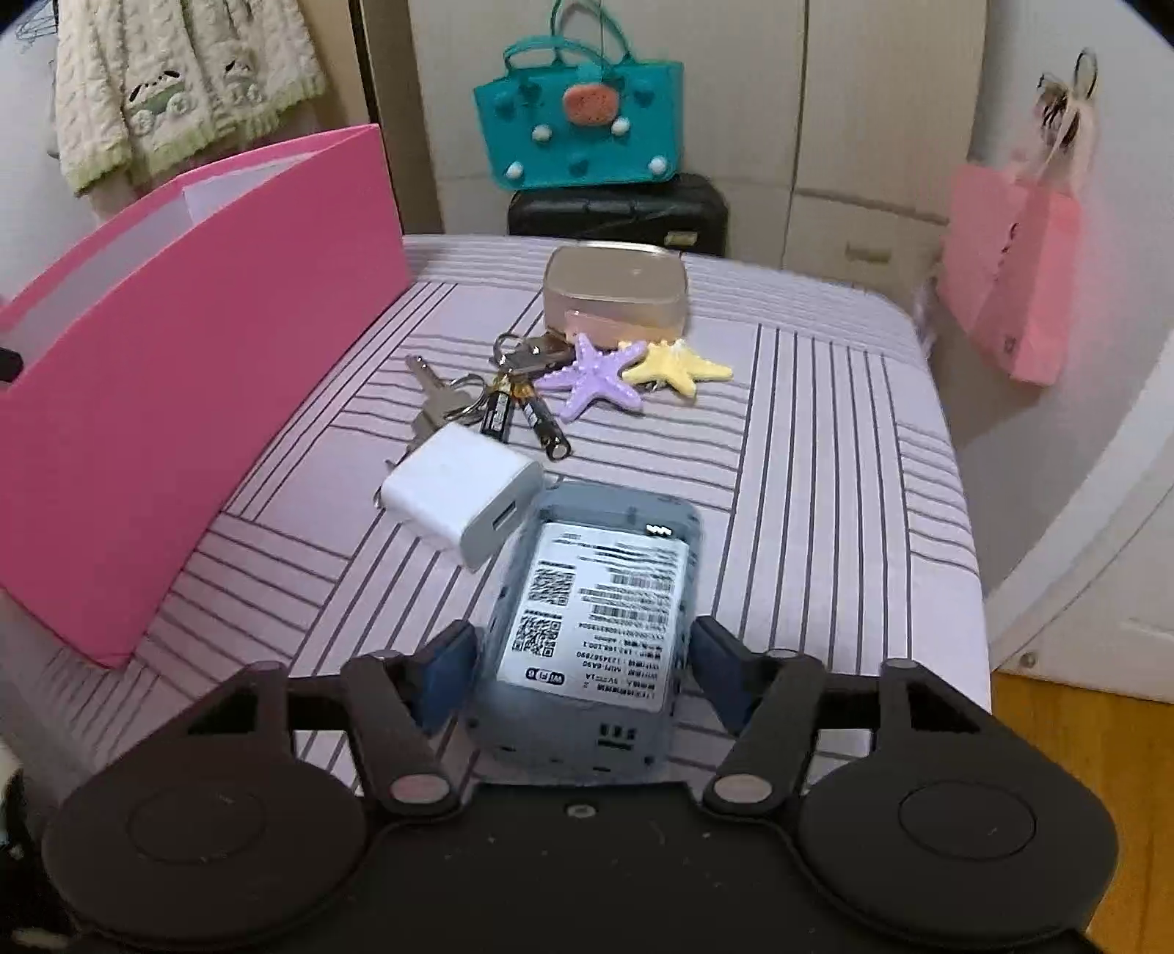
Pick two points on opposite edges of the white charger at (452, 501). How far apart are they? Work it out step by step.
Real size ≈ 4.1 cm
Opposite edges: (427, 539), (494, 439)
Apparent size = √((494 - 427)² + (539 - 439)²) = 120 px
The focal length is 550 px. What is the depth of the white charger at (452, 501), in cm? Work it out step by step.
Distance = focal length · real size / apparent size = 550 · 4.1 / 120 = 18.8 cm
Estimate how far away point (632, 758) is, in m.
0.114
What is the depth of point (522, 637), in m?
0.128
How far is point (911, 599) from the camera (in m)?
0.168
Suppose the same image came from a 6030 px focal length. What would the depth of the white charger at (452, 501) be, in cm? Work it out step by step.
Distance = focal length · real size / apparent size = 6030 · 4.1 / 120 = 206.0 cm
